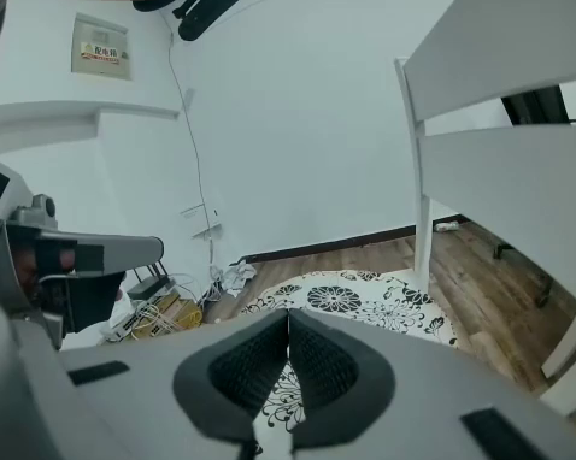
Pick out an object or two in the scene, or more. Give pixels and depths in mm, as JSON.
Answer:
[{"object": "cushion", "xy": [368, 295], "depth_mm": 311}]

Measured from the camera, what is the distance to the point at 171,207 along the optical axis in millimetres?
1078

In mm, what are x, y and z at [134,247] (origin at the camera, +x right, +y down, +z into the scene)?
(-124, 15, 122)

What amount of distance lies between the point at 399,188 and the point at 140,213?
163.6 centimetres

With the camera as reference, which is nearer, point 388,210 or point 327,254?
point 388,210

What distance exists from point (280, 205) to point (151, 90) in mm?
1245

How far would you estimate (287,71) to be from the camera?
97.3 centimetres

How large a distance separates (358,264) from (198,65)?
1.922 metres

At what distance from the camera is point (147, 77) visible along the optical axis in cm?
82.4

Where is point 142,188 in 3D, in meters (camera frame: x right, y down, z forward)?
(-0.866, -0.241, 0.903)

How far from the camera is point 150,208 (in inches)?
37.12

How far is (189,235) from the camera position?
3.849 feet

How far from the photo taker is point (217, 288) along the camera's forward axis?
1248 millimetres

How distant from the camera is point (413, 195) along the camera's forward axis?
1.090m

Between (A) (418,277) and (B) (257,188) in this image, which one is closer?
(A) (418,277)

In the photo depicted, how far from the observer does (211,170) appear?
137.9 centimetres

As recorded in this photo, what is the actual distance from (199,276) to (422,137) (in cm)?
135.6

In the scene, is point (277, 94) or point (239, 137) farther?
point (239, 137)
